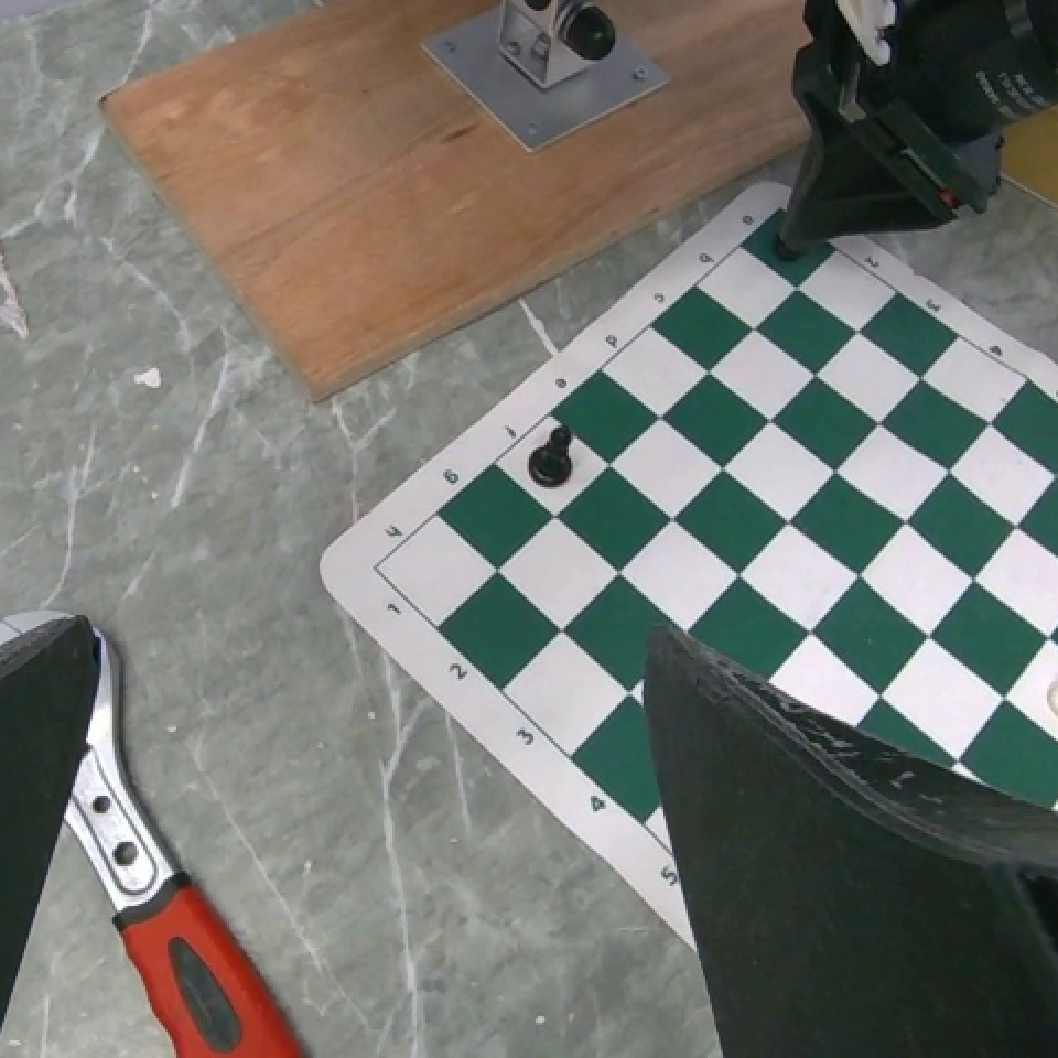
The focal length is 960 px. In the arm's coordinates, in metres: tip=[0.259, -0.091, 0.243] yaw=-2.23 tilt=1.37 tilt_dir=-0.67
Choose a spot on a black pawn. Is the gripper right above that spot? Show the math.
Black pawn: pixel (554, 457)
Going straight down, the gripper lands at: (370, 867)
Error right in the image ≈ 0.076 m
Error up in the image ≈ 0.168 m
Image right, in the arm's axes = (cos(yaw), sin(yaw)) = (cos(-2.23), sin(-2.23)) = (-0.612, -0.790)
Image up, in the arm's axes = (-sin(yaw), cos(yaw)) = (0.790, -0.612)
Move = error right * image right + error up * image up = 0.076 * (-0.612, -0.790) + 0.168 * (0.790, -0.612) = (0.086, -0.163) m
New position = tip + move = (0.259, -0.091) + (0.086, -0.163) = (0.345, -0.254) m
Length of the move = sqrt(0.086^2 + (-0.163)^2) = 0.184 m
Lined up (within 0.02 m)? 0.184 >= 0.02, so no
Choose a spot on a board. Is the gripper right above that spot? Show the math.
Board: pixel (858, 497)
Going straight down, the gripper lands at: (370, 867)
Error right in the image ≈ 0.216 m
Error up in the image ≈ 0.161 m
Image right, in the arm's axes = (cos(yaw), sin(yaw)) = (cos(-2.23), sin(-2.23)) = (-0.612, -0.790)
Image up, in the arm's axes = (-sin(yaw), cos(yaw)) = (0.790, -0.612)
Move = error right * image right + error up * image up = 0.216 * (-0.612, -0.790) + 0.161 * (0.790, -0.612) = (-0.005, -0.269) m
New position = tip + move = (0.259, -0.091) + (-0.005, -0.269) = (0.254, -0.360) m
Length of the move = sqrt((-0.005)^2 + (-0.269)^2) = 0.269 m
Lined up (within 0.02 m)? 0.269 >= 0.02, so no
